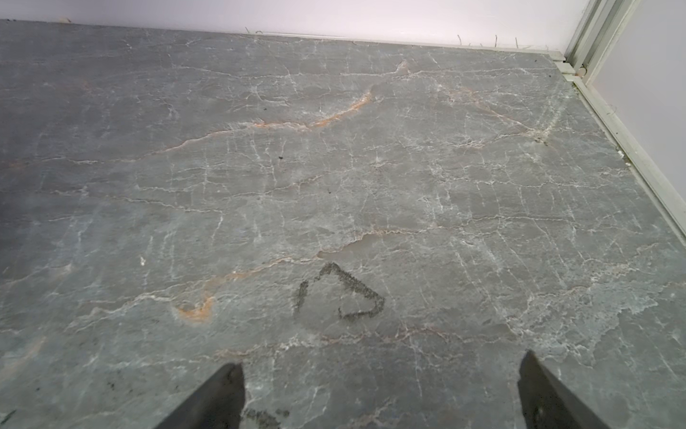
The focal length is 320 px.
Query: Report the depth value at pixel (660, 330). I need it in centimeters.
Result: 16.3 cm
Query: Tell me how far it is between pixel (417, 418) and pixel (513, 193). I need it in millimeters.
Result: 157 mm
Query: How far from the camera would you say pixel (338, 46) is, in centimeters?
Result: 35.7 cm
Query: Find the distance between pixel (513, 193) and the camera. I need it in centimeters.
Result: 22.4 cm
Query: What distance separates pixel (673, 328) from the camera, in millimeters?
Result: 163 mm
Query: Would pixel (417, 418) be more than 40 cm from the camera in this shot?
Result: no
